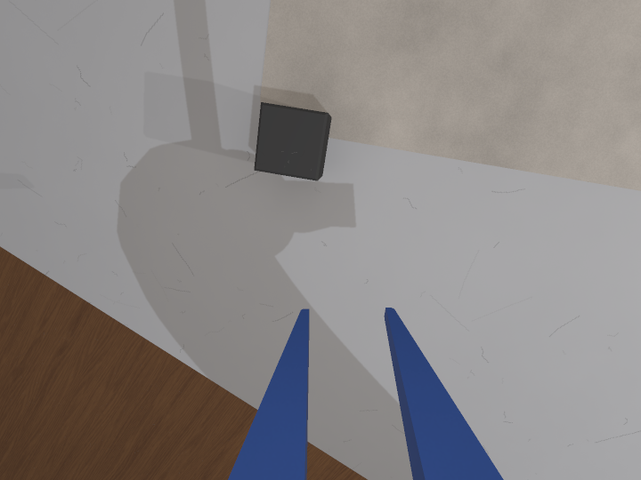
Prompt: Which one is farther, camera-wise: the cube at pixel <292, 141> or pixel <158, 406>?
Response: pixel <158, 406>

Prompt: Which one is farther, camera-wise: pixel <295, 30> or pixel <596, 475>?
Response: pixel <596, 475>

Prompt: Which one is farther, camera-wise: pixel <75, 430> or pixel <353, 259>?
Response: pixel <75, 430>

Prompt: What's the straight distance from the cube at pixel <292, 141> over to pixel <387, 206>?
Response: roughly 7.1 cm

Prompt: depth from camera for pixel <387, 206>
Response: roughly 20.8 cm

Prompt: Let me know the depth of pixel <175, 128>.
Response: roughly 20.6 cm

